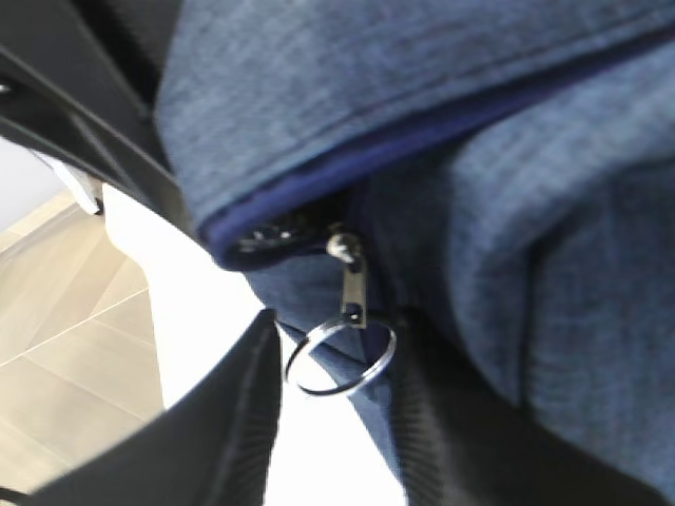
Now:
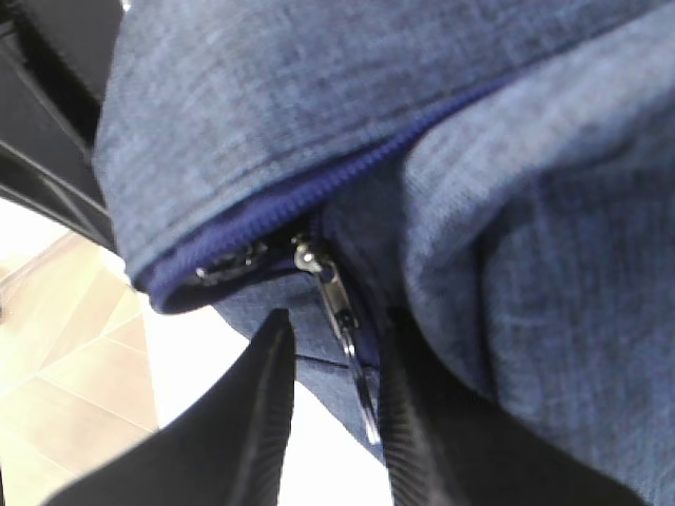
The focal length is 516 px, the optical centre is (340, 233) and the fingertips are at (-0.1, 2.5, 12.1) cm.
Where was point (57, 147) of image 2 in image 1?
[112, 100]
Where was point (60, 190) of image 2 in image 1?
[105, 146]
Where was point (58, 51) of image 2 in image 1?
[116, 8]
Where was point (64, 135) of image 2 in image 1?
[120, 89]
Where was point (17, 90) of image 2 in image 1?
[77, 42]
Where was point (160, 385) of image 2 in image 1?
[170, 359]
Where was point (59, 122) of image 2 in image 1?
[115, 77]
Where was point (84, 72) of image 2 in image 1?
[141, 29]
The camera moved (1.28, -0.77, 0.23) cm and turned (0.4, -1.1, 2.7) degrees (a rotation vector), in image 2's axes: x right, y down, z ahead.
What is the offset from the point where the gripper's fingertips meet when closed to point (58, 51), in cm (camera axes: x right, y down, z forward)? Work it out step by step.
Match in image 1: (116, 8)
Lens distortion: small
With the camera's turn undone = (116, 8) rotated by (-0.4, 1.1, -2.7) degrees = (118, 25)
Disparity in x = 118 - 58 = 60 px
Pixels from centre = 118 - 340 = -222 px
Depth = (focal length * move right - pixels from centre * move ahead) / disparity = (516 * 1.28 - (-222) * 0.23) / 60 = (660.48 - (-51.06)) / 60 = 711.54 / 60 = 11.9 cm
Right of the camera = (x - centre x) * depth / focal length = (58 - 340) * 11.9 / 516 = -6.5 cm
Down from the camera = (y - centre y) * depth / focal length = (51 - 233) * 11.9 / 516 = -4.2 cm
Offset = (right, down, depth) - fingertips = (-6.5, -4.2, 11.9) - (-0.1, 2.5, 12.1) = (-6.4, -6.7, -0.2) cm
Between the fingers? no
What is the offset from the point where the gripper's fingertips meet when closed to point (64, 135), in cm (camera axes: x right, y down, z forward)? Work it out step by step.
Match in image 1: (120, 89)
Lens distortion: small
With the camera's turn undone = (120, 89) rotated by (-0.4, 1.1, -2.7) degrees = (126, 104)
Disparity in x = 126 - 64 = 62 px
Pixels from centre = 126 - 340 = -214 px
Depth = (focal length * move right - pixels from centre * move ahead) / disparity = (516 * 1.28 - (-214) * 0.23) / 62 = (660.48 - (-49.22)) / 62 = 709.7 / 62 = 11.4 cm
Right of the camera = (x - centre x) * depth / focal length = (64 - 340) * 11.4 / 516 = -6.1 cm
Down from the camera = (y - centre y) * depth / focal length = (135 - 233) * 11.4 / 516 = -2.2 cm
Offset = (right, down, depth) - fingertips = (-6.1, -2.2, 11.4) - (-0.1, 2.5, 12.1) = (-6.0, -4.7, -0.7) cm
Between the fingers? no
